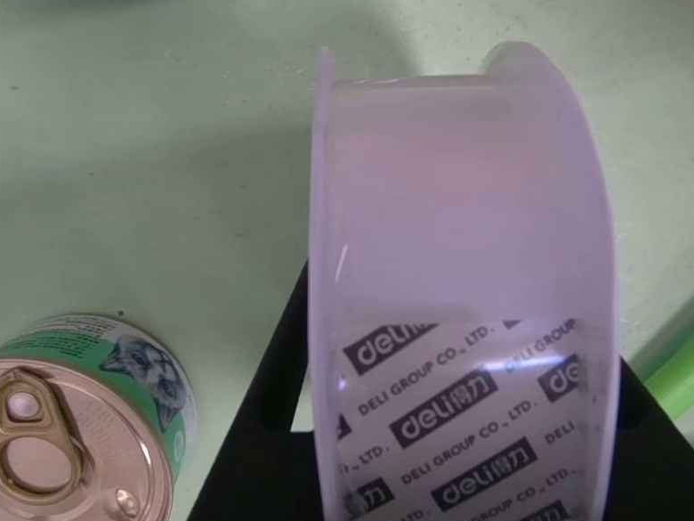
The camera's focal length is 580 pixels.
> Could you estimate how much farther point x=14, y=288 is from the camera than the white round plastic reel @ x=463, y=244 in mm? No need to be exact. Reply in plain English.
The front-to-back separation from the white round plastic reel @ x=463, y=244 back to point x=14, y=288 is 98 millimetres.
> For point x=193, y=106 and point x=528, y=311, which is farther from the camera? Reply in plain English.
Depth comparison of point x=193, y=106 and point x=528, y=311: the farther is point x=193, y=106.
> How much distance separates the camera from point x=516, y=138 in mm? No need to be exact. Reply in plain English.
Point x=516, y=138 sits 74 millimetres from the camera.
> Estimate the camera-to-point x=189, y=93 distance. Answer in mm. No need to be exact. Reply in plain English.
Seen from the camera, point x=189, y=93 lies at a depth of 151 millimetres.
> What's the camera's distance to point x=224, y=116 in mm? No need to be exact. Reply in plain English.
Point x=224, y=116 is at a depth of 152 millimetres.
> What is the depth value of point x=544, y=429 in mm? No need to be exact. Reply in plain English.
Relative to the camera, point x=544, y=429 sits at a depth of 64 millimetres.
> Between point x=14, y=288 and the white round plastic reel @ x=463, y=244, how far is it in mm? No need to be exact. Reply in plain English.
distance from the white round plastic reel @ x=463, y=244 to point x=14, y=288 is roughly 145 millimetres
